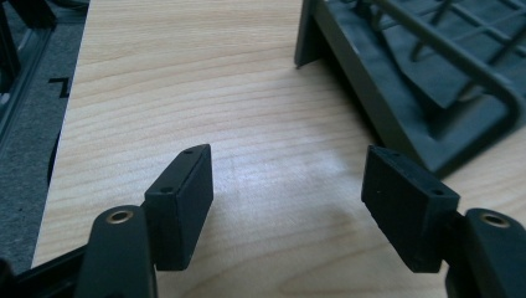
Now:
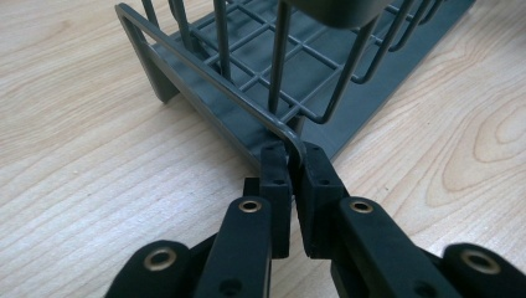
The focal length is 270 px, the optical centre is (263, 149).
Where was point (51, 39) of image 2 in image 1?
out of view
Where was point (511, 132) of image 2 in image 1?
out of view
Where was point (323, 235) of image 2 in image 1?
on the gripper
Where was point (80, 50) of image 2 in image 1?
out of view
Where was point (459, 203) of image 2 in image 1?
out of view
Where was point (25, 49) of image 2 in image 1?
out of view
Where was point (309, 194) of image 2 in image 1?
on the gripper
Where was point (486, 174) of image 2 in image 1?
out of view
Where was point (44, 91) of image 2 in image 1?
out of view
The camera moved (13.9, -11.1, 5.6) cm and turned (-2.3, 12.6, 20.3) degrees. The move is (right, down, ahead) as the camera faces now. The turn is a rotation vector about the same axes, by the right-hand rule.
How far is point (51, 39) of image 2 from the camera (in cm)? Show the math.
In image 1: out of view, so can't triangulate
Depth by eye ≈ 17.1 cm
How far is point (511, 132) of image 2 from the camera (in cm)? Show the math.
In image 1: out of view, so can't triangulate
Depth by eye ≈ 15.7 cm
